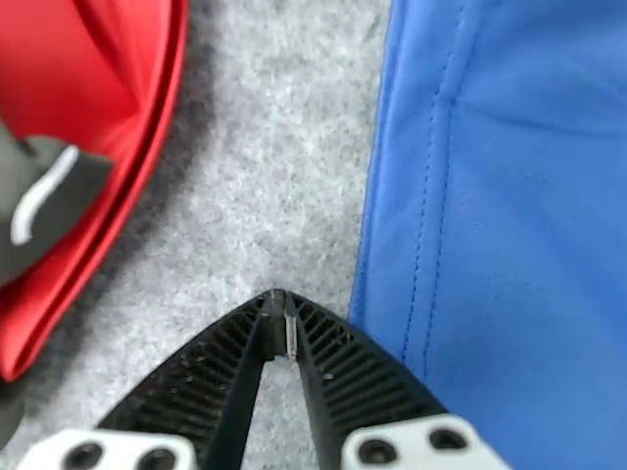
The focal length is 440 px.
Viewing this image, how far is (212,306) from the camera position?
127mm

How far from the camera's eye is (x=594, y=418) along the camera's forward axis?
0.422ft

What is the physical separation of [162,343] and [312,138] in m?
0.072

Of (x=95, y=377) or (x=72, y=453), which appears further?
(x=95, y=377)

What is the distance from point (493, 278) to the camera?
0.402ft

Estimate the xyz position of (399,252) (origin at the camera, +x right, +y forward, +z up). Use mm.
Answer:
(27, 121, -6)

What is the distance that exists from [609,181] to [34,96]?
142mm

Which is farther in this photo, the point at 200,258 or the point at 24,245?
the point at 200,258

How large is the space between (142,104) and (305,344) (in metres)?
0.068

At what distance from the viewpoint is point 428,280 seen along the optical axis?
0.402 feet

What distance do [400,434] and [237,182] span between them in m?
0.073

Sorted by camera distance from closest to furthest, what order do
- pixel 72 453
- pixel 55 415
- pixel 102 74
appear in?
pixel 72 453 < pixel 102 74 < pixel 55 415

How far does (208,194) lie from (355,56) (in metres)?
0.052

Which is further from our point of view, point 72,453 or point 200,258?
point 200,258

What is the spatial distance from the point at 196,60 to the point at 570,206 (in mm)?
104

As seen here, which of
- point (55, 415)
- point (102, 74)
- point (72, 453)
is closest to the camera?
point (72, 453)

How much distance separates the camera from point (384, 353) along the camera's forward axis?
9.8 cm

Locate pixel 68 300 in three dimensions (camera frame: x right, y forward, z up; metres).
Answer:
(-0.056, 0.108, -0.017)

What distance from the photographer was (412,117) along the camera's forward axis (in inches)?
4.42

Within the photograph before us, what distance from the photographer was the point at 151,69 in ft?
0.330

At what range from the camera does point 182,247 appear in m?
0.123

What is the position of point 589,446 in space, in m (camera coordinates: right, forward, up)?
(0.085, 0.131, -0.064)

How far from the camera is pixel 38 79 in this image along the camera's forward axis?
10.1 cm
